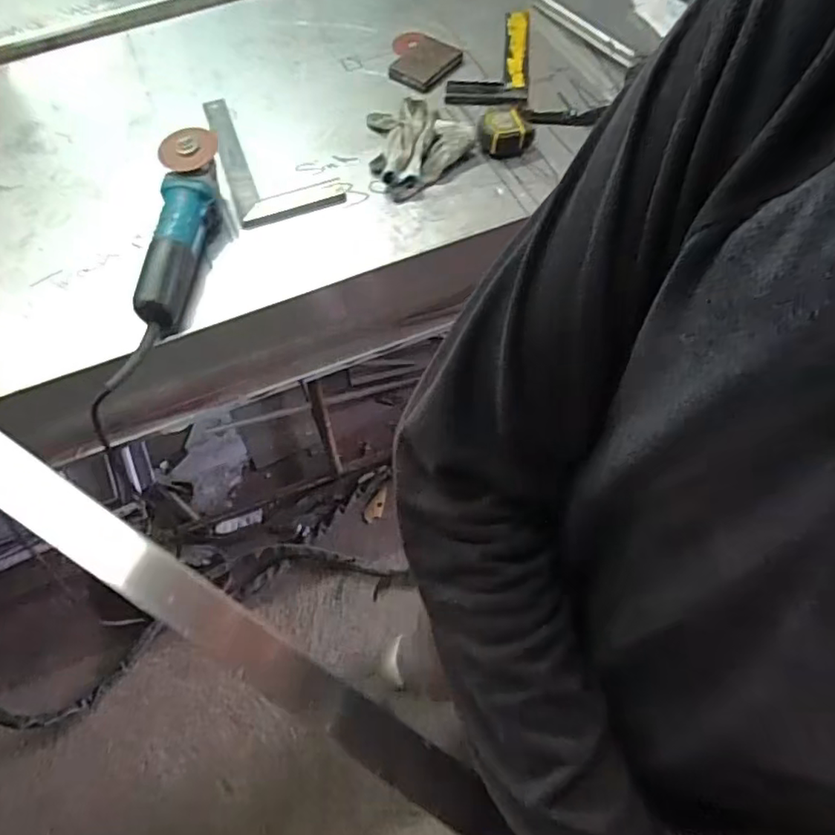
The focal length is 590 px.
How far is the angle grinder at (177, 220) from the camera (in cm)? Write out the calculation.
Opposite edges: (200, 127), (163, 337)
Actual size ≈ 28.0 cm
Size in pixels = √((200 - 163)² + (337 - 127)²) = 213 px
Depth = focal length · actual size / size in pixels = 590 · 28.0 / 213 = 77.6 cm
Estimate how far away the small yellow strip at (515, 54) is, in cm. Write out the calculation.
Opposite edges: (518, 10), (516, 88)
Actual size ≈ 12.6 cm
Size in pixels = √((518 - 516)² + (88 - 10)²) = 78 px
Depth = focal length · actual size / size in pixels = 590 · 12.6 / 78 = 95.3 cm
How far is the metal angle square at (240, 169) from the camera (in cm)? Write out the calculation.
Opposite edges: (220, 99), (259, 227)
Actual size ≈ 20.0 cm
Size in pixels = √((259 - 220)² + (227 - 99)²) = 134 px
Depth = focal length · actual size / size in pixels = 590 · 20.0 / 134 = 88.1 cm
